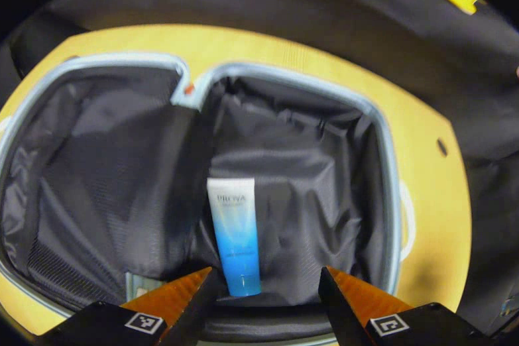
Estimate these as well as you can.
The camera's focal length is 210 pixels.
Prompt: Hey, how wide's the white-to-blue tube?
Response: 1.5 inches.

Prompt: Tell me how far into the scene the white-to-blue tube sits, measured from the camera.
Response: 7.9 inches.

